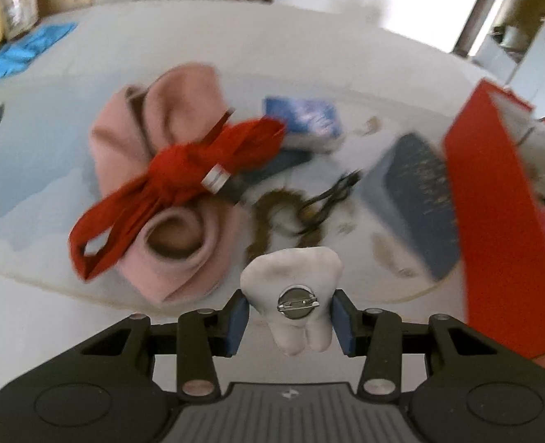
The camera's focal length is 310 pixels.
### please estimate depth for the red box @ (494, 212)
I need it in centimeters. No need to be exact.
22 cm.

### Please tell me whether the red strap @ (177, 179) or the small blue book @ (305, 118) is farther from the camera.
The small blue book.

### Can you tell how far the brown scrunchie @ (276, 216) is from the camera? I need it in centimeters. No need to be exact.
25 cm.

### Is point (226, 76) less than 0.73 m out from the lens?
Yes.

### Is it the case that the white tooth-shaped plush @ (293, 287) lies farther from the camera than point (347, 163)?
No.

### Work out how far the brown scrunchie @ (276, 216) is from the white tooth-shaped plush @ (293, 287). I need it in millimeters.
125 mm.

